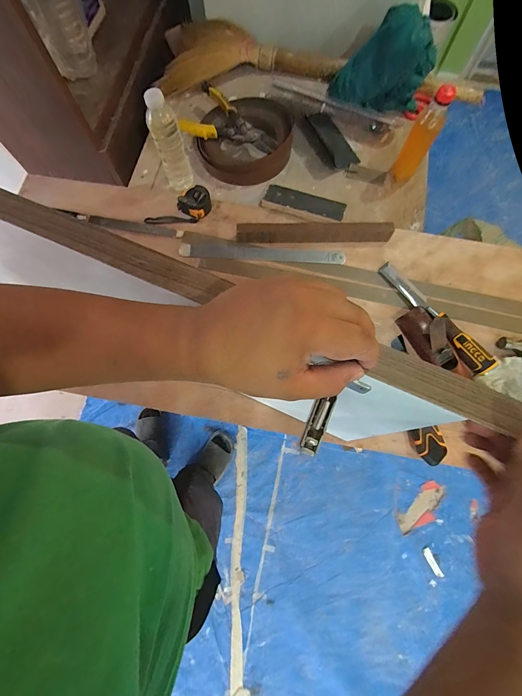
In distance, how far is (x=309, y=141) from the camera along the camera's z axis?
0.709m

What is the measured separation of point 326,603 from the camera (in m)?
1.095

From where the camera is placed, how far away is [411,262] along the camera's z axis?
0.622 m

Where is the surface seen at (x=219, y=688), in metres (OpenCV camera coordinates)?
(-0.139, 1.134, 1.011)

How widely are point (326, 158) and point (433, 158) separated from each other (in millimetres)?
1294

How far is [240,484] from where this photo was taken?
3.946ft

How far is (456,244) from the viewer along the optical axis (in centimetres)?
63.6

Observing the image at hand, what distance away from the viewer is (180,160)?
61.6 cm

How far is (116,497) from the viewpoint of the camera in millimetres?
248

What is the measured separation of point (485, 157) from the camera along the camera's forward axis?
162.9 cm

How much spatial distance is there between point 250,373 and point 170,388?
389mm

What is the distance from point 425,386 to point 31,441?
337 mm

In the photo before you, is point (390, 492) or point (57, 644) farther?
point (390, 492)

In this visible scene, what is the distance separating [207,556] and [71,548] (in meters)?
0.298

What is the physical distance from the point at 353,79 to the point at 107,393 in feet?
2.830

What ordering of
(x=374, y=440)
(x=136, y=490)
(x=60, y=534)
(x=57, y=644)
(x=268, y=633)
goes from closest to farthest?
1. (x=57, y=644)
2. (x=60, y=534)
3. (x=136, y=490)
4. (x=374, y=440)
5. (x=268, y=633)

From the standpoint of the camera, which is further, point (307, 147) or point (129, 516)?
point (307, 147)

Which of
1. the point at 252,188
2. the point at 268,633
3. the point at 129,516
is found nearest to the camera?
the point at 129,516

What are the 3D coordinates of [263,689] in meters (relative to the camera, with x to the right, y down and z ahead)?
(0.008, 1.154, 1.027)

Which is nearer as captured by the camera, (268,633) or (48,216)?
(48,216)

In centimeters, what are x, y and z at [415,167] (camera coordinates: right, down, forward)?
(33.5, -39.1, 65.9)

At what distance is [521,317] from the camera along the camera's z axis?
23.35 inches

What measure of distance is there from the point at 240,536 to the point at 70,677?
3.720 ft
